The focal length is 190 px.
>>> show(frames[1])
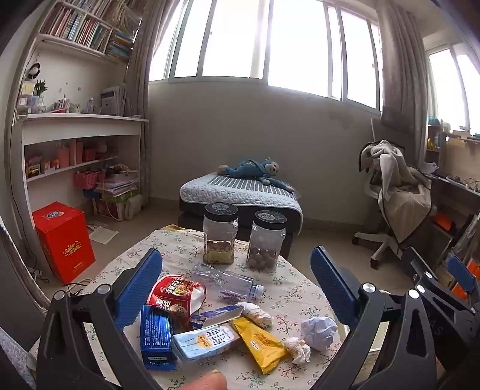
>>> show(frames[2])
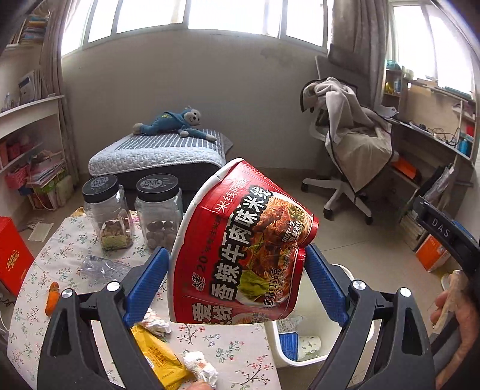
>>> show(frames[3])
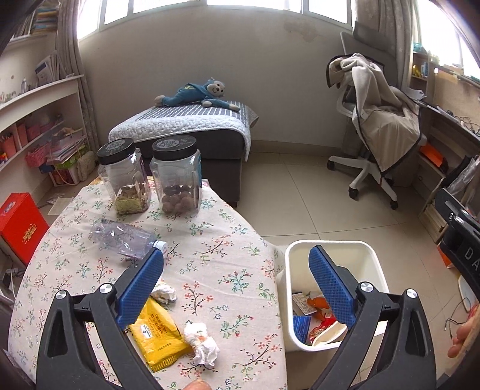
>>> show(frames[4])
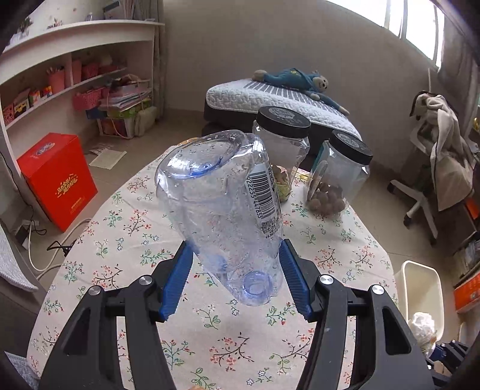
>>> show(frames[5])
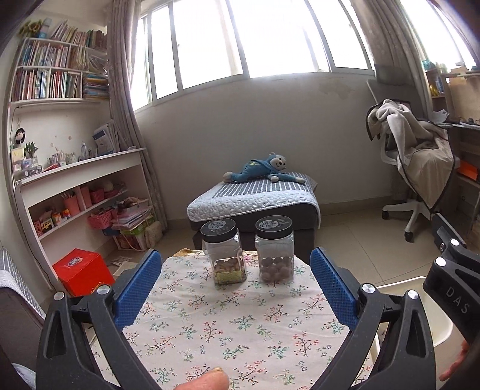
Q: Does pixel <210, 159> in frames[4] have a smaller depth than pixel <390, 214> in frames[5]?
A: Yes
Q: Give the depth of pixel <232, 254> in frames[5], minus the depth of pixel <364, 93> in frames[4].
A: -0.36 m
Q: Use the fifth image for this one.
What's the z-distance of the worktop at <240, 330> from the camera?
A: About 0.32 m
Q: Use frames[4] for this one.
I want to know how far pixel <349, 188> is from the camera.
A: About 0.30 m
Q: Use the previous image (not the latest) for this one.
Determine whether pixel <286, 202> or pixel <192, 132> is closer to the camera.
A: Pixel <286, 202>
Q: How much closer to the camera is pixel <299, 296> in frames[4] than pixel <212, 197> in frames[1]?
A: 0.73 m
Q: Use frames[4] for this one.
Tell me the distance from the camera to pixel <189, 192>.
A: About 0.07 m
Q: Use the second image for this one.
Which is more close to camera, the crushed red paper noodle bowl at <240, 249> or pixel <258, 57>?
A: The crushed red paper noodle bowl at <240, 249>
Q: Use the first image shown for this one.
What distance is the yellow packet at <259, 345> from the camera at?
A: About 0.27 m
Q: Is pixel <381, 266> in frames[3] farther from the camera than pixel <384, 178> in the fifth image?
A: No
